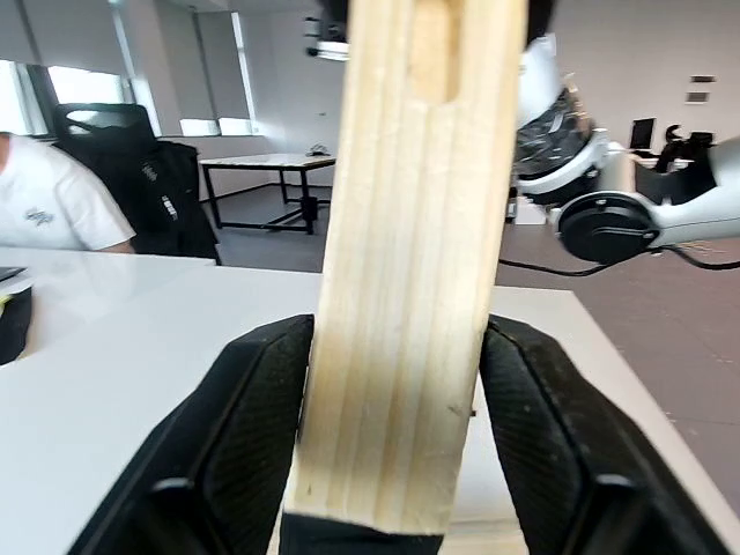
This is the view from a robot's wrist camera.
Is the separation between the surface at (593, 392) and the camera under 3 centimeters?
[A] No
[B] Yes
A
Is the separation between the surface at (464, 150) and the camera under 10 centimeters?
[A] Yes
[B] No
A
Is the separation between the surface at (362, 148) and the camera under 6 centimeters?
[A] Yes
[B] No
B
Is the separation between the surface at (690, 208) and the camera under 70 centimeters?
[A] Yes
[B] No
A
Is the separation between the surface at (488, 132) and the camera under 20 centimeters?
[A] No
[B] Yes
B
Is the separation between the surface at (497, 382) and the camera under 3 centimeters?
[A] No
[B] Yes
A
